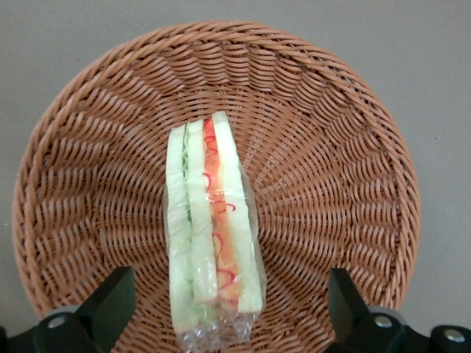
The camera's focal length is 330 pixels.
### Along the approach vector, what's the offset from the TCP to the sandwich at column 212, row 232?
0.021 m

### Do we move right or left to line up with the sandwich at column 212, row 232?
left

